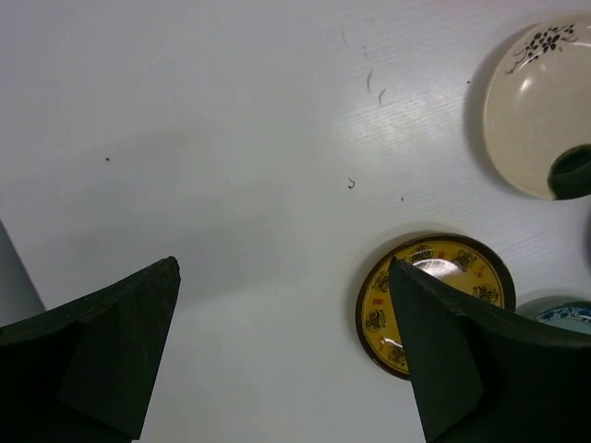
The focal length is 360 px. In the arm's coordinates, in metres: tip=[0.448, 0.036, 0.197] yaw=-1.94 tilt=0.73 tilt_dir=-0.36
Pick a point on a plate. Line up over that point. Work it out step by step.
Plate: at (536, 114)
Spot straight below the gripper: (291, 214)
Error right in the image ≈ 0.215 m
Error up in the image ≈ 0.087 m
Image right, in the arm's axes = (cos(yaw), sin(yaw)) = (cos(-1.94), sin(-1.94)) = (-0.361, -0.933)
Image up, in the arm's axes = (-sin(yaw), cos(yaw)) = (0.933, -0.361)
Move = error right × image right + error up × image up = 0.215 × (-0.361, -0.933) + 0.087 × (0.933, -0.361) = (0.004, -0.232) m
Target = tip + move = (0.448, 0.036) + (0.004, -0.232) = (0.452, -0.196) m
Distance to move = √(0.004² + (-0.232)²) = 0.232 m
Lined up before the move (within 0.02 m)? 0.232 ≥ 0.02, so no
